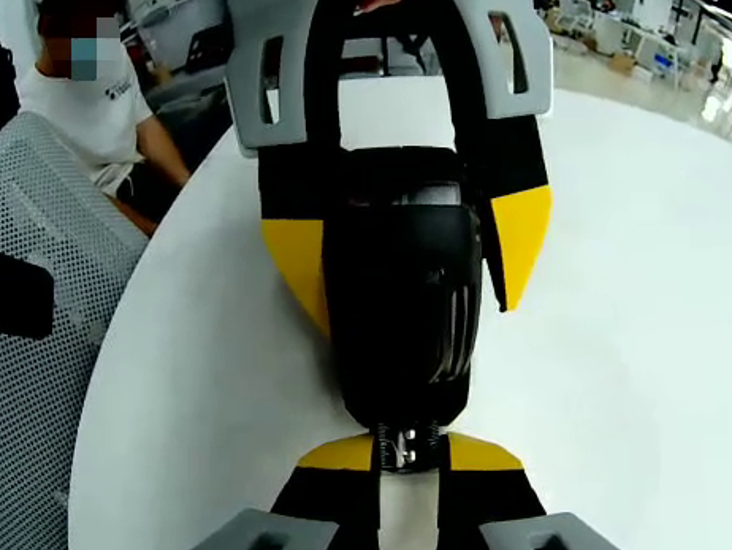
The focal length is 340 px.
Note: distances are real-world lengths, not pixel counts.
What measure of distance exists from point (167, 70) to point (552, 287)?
1323 mm

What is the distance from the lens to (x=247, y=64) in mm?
85

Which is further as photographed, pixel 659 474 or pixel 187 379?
pixel 187 379

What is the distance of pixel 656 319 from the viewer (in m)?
0.139

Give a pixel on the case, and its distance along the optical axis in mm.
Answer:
(400, 294), 89 mm

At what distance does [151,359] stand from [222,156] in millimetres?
206

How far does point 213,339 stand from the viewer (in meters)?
0.166

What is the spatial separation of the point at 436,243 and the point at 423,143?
0.214 meters

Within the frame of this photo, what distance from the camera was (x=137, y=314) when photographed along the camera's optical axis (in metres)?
0.182

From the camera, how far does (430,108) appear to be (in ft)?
1.039

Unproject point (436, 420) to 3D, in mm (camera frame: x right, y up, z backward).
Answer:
(24, -52, -110)

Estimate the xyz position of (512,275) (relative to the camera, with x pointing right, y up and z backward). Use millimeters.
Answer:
(49, 0, -106)

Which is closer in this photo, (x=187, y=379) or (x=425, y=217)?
(x=425, y=217)

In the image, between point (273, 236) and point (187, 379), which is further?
point (187, 379)

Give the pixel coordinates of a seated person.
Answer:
(91,72)

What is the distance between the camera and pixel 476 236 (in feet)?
0.291

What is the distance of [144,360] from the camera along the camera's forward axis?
0.161 metres

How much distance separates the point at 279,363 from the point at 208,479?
6.8 cm

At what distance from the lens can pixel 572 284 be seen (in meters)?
0.162
